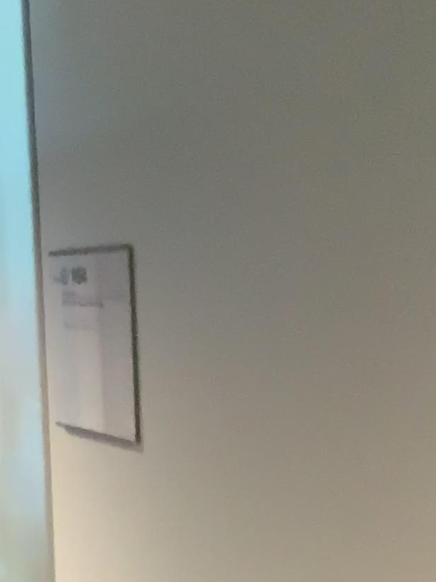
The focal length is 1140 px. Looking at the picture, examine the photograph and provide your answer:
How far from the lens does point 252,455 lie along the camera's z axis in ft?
3.30

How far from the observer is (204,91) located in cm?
105

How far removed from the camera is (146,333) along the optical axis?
117cm

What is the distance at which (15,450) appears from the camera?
1.56m

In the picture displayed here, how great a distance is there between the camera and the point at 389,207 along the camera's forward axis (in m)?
0.83

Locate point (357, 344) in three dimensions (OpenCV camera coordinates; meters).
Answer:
(0.11, 0.04, 0.87)

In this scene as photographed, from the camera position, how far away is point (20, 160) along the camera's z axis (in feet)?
4.81

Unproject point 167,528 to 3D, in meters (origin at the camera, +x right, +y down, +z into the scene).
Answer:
(-0.05, 0.24, 1.15)

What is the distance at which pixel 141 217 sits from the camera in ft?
3.86

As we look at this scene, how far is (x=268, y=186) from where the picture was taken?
38.0 inches

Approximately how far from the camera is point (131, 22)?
1.18m
